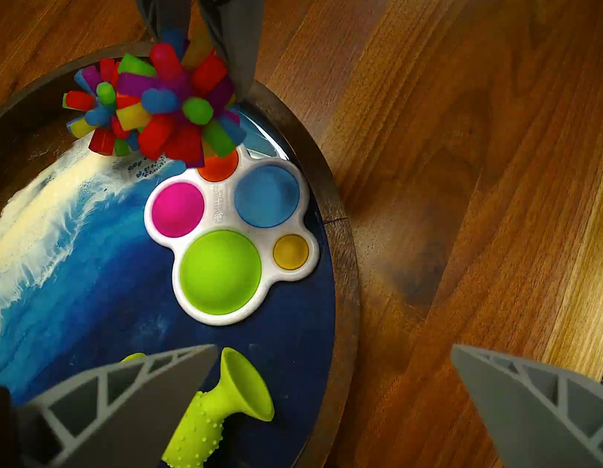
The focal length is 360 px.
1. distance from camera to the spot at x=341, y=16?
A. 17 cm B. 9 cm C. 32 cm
C
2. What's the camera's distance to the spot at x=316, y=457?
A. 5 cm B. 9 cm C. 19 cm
C
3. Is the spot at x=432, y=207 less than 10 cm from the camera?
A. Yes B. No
B
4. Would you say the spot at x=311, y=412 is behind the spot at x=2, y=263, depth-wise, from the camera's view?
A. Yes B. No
B
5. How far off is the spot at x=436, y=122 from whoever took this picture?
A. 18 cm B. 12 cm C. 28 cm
C
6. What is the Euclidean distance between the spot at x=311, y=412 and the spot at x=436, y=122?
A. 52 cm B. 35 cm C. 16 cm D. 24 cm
D
